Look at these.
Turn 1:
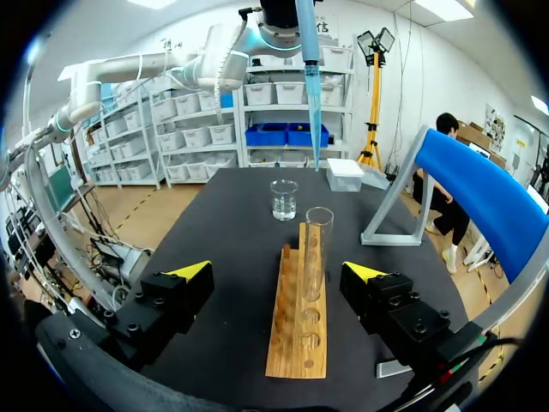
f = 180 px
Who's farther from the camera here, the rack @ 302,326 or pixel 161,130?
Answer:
pixel 161,130
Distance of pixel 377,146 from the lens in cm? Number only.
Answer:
216
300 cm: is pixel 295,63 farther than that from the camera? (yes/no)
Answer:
No
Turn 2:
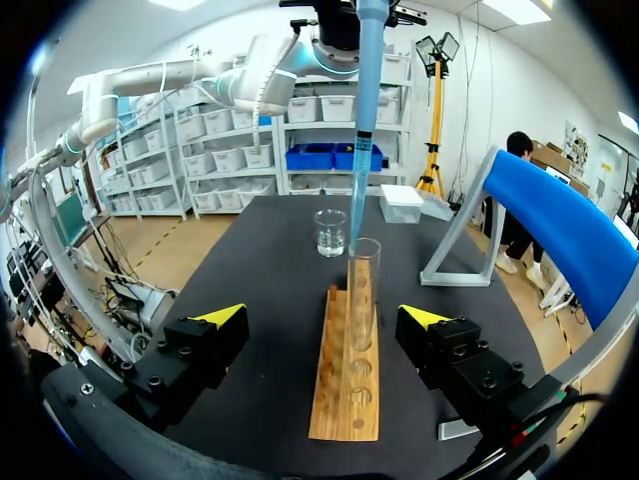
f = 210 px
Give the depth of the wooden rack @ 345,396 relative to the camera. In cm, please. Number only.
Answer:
14
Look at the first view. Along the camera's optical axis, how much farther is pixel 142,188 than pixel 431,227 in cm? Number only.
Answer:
99
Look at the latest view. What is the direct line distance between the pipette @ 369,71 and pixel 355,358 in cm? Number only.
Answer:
22
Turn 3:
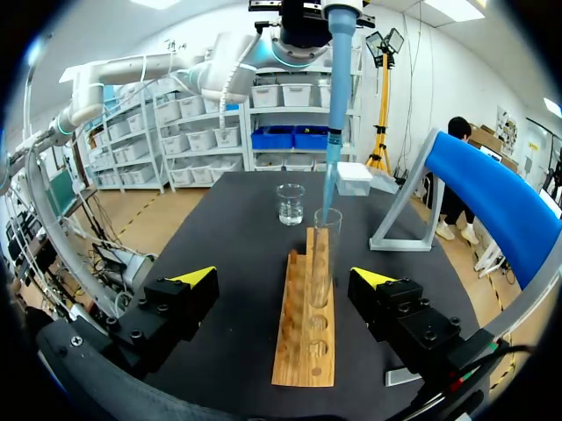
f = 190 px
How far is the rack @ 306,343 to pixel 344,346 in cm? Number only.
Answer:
10
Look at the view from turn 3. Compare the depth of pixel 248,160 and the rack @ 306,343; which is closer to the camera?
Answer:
rack @ 306,343
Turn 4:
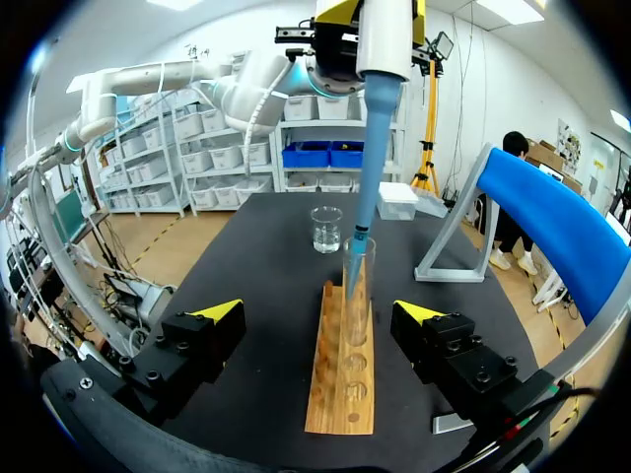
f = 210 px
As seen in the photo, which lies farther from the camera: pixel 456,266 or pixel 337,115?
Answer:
pixel 337,115
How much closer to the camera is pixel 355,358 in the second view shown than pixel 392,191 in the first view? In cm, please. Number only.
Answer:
12
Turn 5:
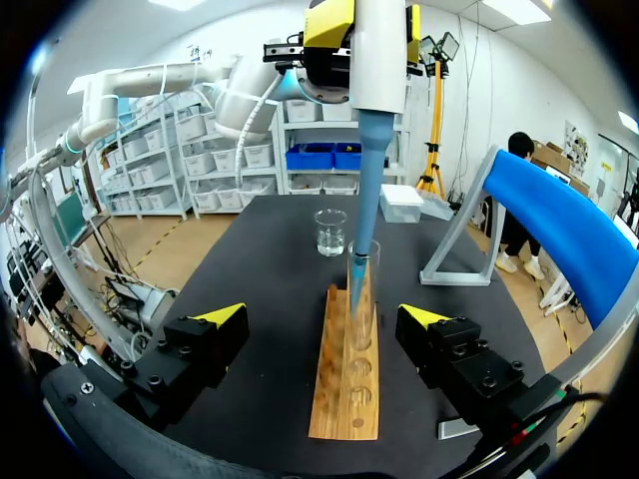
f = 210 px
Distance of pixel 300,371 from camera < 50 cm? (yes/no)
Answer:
Yes
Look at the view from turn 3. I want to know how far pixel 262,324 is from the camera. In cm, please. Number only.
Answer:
24
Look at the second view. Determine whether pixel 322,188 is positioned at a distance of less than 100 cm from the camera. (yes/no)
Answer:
No
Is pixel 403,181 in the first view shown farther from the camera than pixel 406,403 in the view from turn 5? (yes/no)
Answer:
Yes
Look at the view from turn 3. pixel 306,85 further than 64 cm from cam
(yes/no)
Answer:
Yes
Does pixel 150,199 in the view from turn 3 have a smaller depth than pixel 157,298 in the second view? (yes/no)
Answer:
No
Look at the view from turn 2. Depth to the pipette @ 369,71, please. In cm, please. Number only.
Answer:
7
